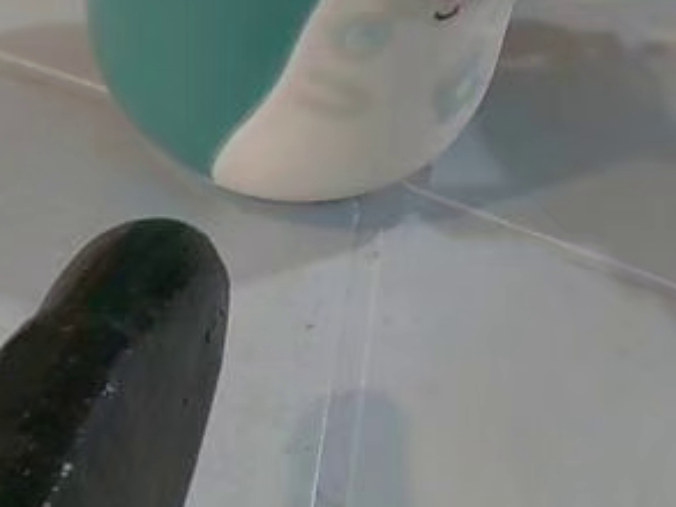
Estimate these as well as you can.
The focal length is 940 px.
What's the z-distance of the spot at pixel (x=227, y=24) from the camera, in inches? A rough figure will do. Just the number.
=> 6
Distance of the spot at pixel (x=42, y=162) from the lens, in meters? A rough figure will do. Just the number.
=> 0.18
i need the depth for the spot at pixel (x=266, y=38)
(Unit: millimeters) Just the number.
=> 148
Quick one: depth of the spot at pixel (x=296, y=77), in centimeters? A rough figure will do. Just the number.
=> 15
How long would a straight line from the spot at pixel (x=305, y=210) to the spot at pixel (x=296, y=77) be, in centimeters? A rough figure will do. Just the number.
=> 3
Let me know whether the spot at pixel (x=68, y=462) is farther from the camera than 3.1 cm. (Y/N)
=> Y
